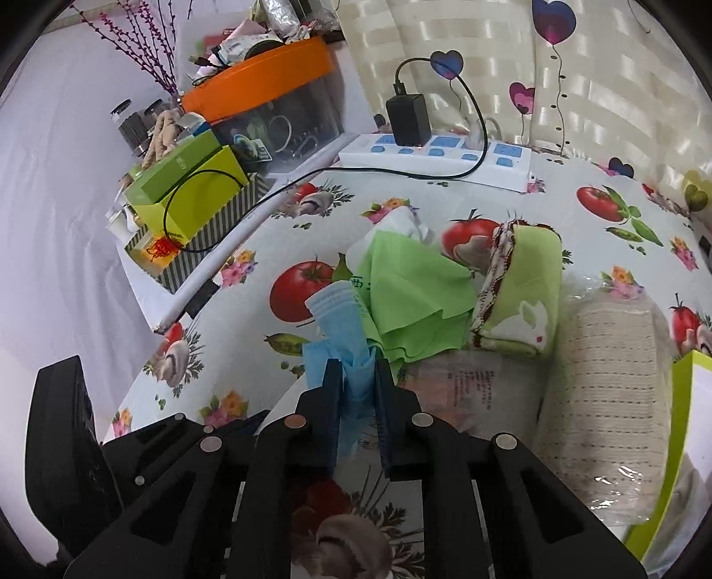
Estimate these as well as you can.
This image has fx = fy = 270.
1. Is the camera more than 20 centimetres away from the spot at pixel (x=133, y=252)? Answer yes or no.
Yes.
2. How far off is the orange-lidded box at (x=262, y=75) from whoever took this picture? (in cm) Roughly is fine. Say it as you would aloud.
Twenty-three centimetres.
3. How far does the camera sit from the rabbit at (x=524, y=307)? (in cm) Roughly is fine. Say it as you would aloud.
Twelve centimetres.
